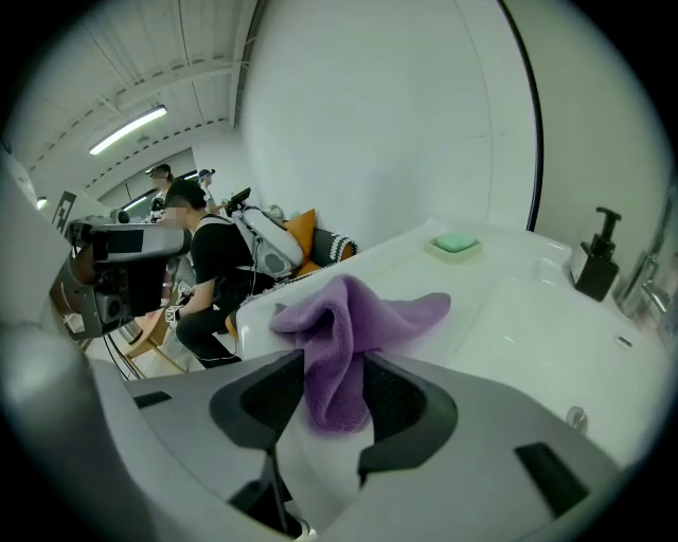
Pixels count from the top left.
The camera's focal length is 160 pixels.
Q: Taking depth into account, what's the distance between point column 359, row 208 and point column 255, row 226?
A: In the real scene, point column 359, row 208 and point column 255, row 226 are separated by 50.2 cm, point to point.
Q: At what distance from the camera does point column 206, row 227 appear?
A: Point column 206, row 227 lies at roughly 60.4 cm from the camera.
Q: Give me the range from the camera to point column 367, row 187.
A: Point column 367, row 187 lies at roughly 56.7 cm from the camera.
